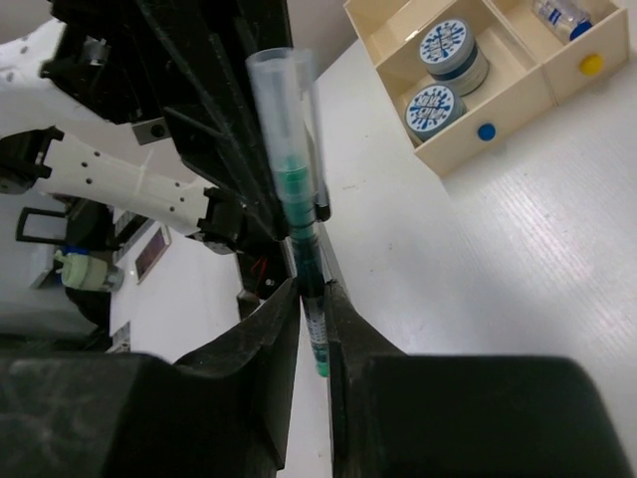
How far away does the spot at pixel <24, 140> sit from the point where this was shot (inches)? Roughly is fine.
16
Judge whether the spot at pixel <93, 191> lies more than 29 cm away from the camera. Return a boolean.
true
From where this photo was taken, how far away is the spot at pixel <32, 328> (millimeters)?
2641
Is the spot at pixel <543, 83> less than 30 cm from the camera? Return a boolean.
false
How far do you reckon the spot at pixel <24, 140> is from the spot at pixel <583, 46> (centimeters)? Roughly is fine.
57
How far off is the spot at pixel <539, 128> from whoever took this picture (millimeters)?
433
